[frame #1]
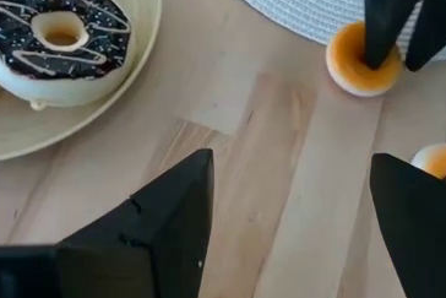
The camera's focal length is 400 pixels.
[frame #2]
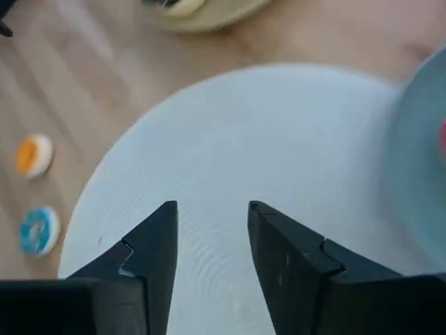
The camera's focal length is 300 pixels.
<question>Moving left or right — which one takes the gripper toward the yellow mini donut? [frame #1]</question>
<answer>Right</answer>
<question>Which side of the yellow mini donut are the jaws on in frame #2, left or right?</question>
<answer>Right</answer>
